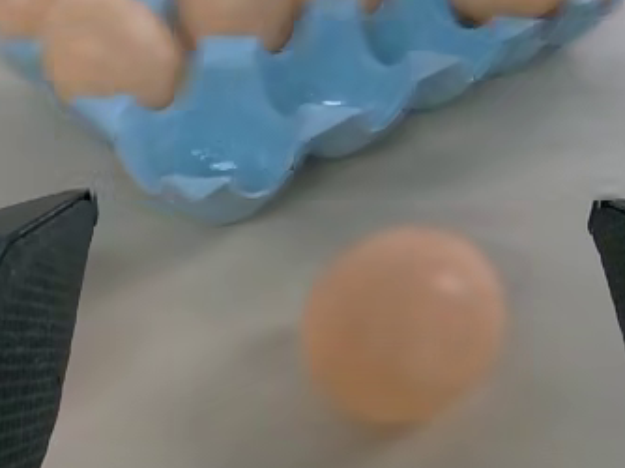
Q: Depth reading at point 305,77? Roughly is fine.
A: approximately 23 cm
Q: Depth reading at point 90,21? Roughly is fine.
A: approximately 20 cm
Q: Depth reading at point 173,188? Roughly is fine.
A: approximately 17 cm
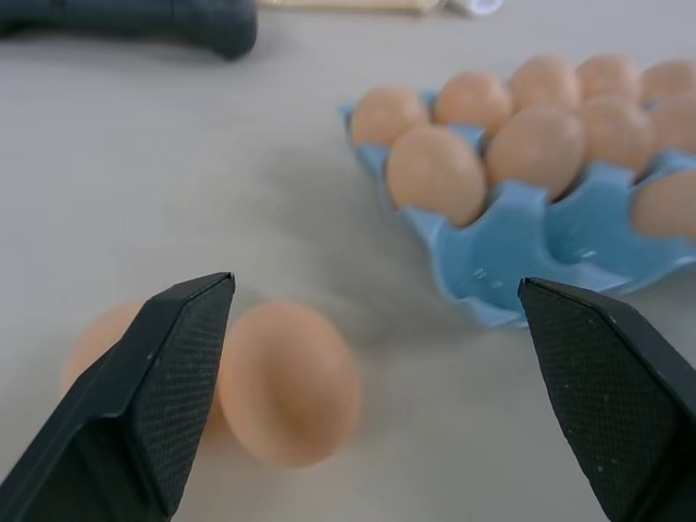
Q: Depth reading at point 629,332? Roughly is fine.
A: approximately 7 cm
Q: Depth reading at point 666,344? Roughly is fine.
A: approximately 7 cm
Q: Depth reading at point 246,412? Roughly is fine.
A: approximately 11 cm
